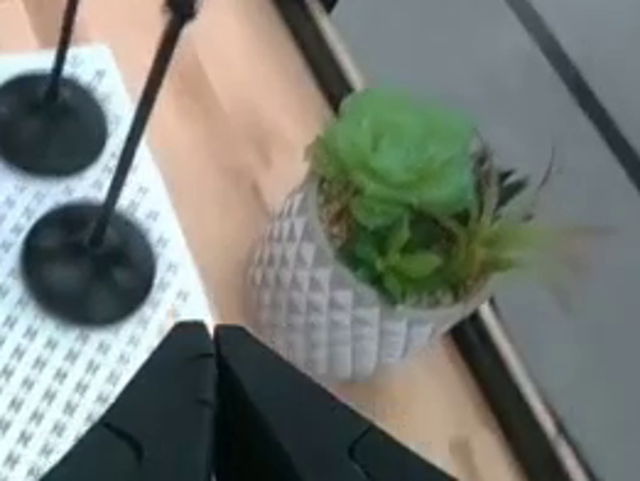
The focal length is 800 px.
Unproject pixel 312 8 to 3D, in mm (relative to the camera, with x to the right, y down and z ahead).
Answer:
(-9, -210, 734)

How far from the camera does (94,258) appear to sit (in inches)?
14.82

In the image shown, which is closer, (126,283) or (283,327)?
(126,283)

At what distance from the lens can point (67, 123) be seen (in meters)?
0.41

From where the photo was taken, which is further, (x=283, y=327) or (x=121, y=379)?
(x=283, y=327)

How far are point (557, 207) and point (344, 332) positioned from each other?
64.00 inches

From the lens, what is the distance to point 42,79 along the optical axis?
0.42 metres

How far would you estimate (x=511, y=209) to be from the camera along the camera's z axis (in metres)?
0.49

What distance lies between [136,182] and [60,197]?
4.4cm

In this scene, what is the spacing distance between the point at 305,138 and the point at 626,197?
164.2 centimetres

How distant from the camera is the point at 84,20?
649mm

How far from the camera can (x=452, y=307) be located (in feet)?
1.62

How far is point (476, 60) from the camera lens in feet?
7.22

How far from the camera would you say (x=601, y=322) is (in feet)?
6.29

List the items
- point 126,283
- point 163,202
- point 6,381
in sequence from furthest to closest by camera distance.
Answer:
point 163,202 > point 126,283 > point 6,381

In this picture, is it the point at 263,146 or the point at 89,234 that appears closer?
the point at 89,234

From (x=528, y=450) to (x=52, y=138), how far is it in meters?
0.40

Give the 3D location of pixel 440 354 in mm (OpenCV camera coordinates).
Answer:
(84, 84, 630)

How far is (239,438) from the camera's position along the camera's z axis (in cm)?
8.3

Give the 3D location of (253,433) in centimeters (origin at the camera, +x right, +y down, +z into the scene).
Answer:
(-0.7, 1.8, 7.8)

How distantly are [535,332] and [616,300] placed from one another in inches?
9.66

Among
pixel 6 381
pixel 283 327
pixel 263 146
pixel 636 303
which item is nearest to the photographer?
pixel 6 381

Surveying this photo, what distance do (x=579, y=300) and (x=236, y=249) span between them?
4.798 feet
